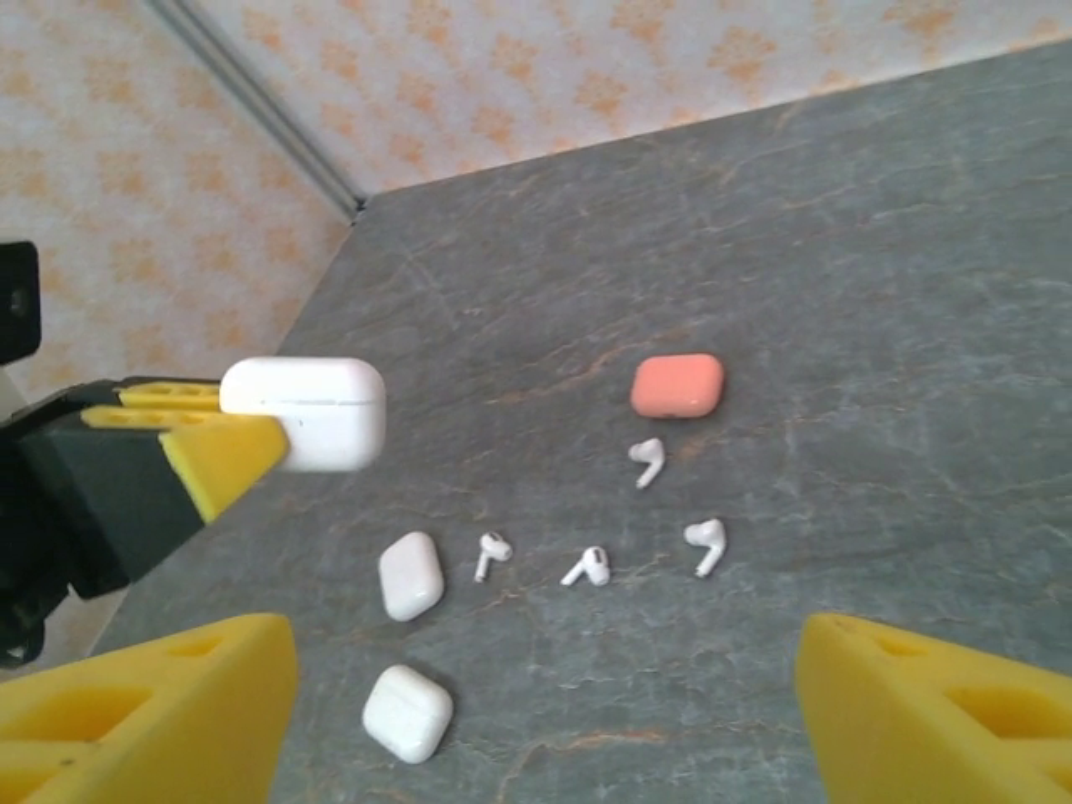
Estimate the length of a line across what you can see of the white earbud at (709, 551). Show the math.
Physical size ≈ 2.5 cm
Opposite edges: (701, 524), (715, 567)
Size in pixels = √((715 − 701)² + (567 − 524)²) = 45 px
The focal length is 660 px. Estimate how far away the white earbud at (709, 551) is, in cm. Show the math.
Distance from the camera = focal length × physical size ÷ size in pixels = 660 × 2.5 ÷ 45 = 36.7 cm
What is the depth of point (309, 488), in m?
0.593
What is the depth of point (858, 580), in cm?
32.8
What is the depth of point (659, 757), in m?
0.328
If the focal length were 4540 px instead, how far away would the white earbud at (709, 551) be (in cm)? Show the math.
Distance from the camera = focal length × physical size ÷ size in pixels = 4540 × 2.5 ÷ 45 = 252.2 cm
